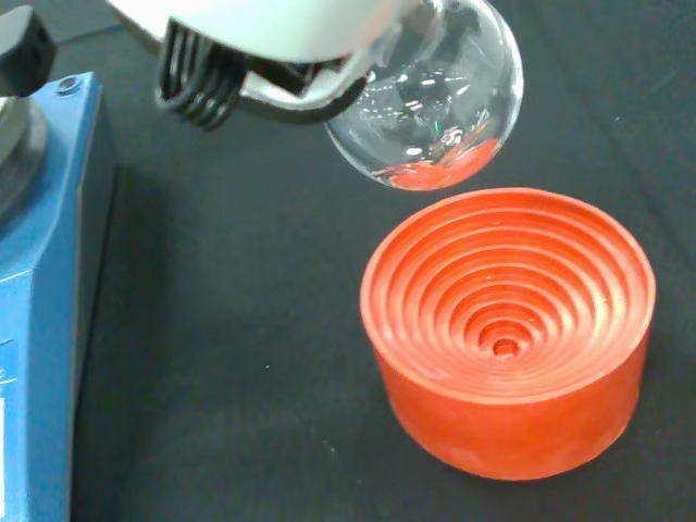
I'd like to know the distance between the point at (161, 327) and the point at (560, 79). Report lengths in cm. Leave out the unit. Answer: 25.0
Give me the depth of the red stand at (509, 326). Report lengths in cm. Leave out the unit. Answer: 25.8
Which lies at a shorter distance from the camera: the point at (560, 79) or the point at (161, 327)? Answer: point at (161, 327)
